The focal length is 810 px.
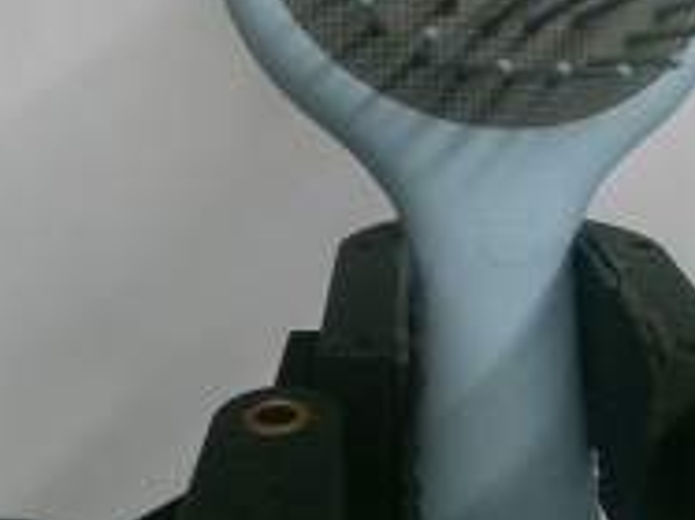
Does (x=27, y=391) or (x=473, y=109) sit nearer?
(x=473, y=109)

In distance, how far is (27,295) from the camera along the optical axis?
0.819ft

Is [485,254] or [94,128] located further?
[94,128]

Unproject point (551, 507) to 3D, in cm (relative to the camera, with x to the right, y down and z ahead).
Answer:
(2.2, 2.6, 8.5)

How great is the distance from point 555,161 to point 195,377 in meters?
0.165

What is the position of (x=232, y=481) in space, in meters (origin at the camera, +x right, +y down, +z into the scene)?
(-0.009, 0.017, 0.064)

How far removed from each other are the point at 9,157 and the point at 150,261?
63 millimetres

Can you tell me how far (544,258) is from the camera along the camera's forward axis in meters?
0.092

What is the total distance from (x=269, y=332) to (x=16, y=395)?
0.237ft

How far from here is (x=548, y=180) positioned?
91mm

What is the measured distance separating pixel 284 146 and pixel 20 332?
3.80 inches

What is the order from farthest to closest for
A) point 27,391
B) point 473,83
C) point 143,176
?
point 143,176 > point 27,391 > point 473,83

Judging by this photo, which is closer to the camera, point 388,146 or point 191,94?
point 388,146

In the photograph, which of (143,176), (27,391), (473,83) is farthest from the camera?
(143,176)

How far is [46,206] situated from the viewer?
26.2cm

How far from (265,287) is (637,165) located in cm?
12.5

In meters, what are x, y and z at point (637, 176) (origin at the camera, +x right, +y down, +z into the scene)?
(0.094, -0.027, 0.252)

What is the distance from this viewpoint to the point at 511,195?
91mm

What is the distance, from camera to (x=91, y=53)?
28.6 centimetres

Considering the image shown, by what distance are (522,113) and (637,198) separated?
17.5cm

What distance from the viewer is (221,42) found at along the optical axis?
28.4 cm

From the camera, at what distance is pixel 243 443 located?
0.068 metres

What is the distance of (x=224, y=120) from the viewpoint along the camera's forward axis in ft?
0.888
